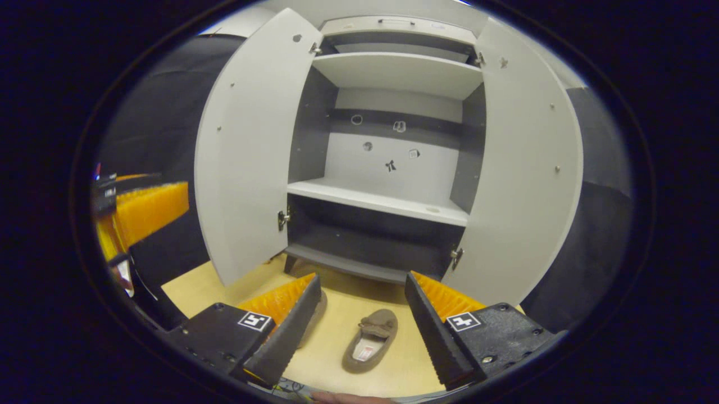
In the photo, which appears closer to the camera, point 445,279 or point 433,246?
point 445,279

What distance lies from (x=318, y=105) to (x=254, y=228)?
19.20 inches

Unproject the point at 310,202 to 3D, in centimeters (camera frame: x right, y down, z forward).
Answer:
(-17.5, -1.7, 60.6)

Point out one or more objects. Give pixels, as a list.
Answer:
- shoe cabinet [387,196]

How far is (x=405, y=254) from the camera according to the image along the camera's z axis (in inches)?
20.78

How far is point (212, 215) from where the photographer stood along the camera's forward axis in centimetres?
22.8

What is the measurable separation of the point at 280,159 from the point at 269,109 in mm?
144

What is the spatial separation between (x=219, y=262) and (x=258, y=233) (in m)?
0.131

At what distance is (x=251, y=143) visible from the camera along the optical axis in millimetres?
284

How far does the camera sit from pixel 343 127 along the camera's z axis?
652 millimetres

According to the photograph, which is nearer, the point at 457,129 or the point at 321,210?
the point at 457,129

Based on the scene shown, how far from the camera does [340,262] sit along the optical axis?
1.477ft

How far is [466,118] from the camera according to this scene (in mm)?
467

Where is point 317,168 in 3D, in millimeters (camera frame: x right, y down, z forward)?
(-164, -164, 646)

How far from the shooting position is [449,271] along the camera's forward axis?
1.247ft

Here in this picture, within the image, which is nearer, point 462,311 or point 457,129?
point 462,311

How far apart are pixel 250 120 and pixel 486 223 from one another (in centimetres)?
49.8

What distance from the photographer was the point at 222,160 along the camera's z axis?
22.8cm
